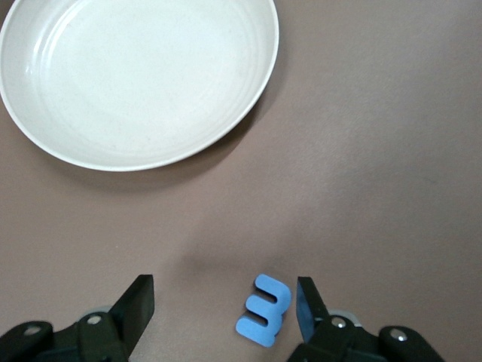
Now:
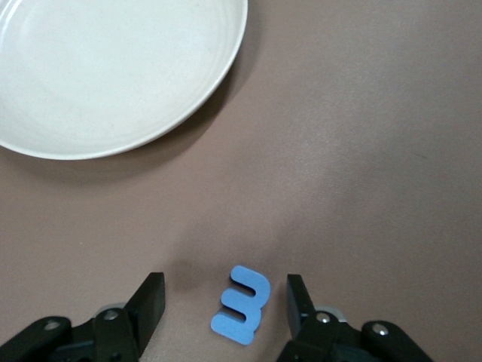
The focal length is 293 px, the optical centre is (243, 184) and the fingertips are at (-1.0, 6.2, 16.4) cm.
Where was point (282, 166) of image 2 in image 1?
[295, 178]
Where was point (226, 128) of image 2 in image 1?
[253, 147]
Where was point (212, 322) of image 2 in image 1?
[237, 325]
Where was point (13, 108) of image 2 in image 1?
[59, 120]
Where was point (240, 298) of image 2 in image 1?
[263, 304]
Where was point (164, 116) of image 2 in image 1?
[197, 133]
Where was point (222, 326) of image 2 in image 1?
[246, 329]
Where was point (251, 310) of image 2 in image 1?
[273, 315]
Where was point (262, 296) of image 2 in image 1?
[283, 302]
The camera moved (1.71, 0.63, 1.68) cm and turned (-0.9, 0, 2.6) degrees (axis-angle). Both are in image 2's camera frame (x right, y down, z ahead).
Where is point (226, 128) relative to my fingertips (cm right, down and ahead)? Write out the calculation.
Same point in image 1: (253, 147)
Lens distortion: small
Corrected for the turn = (253, 147) rotated by (0.9, 0, -2.6) degrees = (251, 142)
Disparity in x = 251 − 226 = 25 px
Pixels from centre = 251 − 243 = 8 px
Depth = (focal length × move right − pixels from centre × move ahead) ÷ disparity = (293 × 1.71 − 8 × 1.68) ÷ 25 = (501.03 − 13.44) ÷ 25 = 487.59 ÷ 25 = 19.5 cm
Right of the camera = (x − centre x) × depth ÷ focal length = (226 − 243) × 19.5 ÷ 293 = -1.1 cm
Down from the camera = (y − centre y) × depth ÷ focal length = (128 − 184) × 19.5 ÷ 293 = -3.7 cm
Offset = (right, down, depth) − fingertips = (-1.1, -3.7, 19.5) − (-1.0, 6.2, 16.4) = (-0.1, -9.9, 3.1) cm
Would the fingertips close on that exact spot? no
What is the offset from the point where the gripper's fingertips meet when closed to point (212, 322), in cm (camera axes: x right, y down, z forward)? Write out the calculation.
Same point in image 1: (237, 325)
Lens distortion: small
Corrected for the turn = (237, 325) rotated by (0.9, 0, -2.6) degrees = (243, 320)
Disparity in x = 243 − 212 = 31 px
Pixels from centre = 243 − 243 = 0 px
Depth = (focal length × move right − pixels from centre × move ahead) ÷ disparity = (293 × 1.71 − 0 × 1.68) ÷ 31 = (501.03 − 0) ÷ 31 = 501.03 ÷ 31 = 16.2 cm
Right of the camera = (x − centre x) × depth ÷ focal length = (212 − 243) × 16.2 ÷ 293 = -1.7 cm
Down from the camera = (y − centre y) × depth ÷ focal length = (322 − 184) × 16.2 ÷ 293 = 7.6 cm
Offset = (right, down, depth) − fingertips = (-1.7, 7.6, 16.2) − (-1.0, 6.2, 16.4) = (-0.7, 1.4, -0.2) cm
Would the fingertips close on that exact spot? maybe
